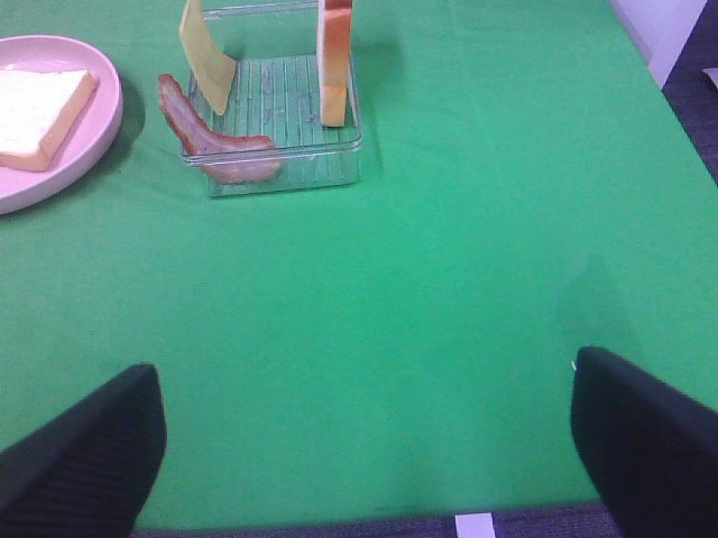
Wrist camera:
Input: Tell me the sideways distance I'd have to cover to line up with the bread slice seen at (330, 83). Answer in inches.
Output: Left by 0.6 in
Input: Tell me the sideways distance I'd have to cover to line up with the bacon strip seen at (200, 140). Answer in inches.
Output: Left by 4.4 in
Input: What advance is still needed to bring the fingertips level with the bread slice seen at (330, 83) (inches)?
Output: 14.2 in
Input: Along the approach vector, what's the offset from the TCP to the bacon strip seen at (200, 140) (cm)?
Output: 32.3 cm
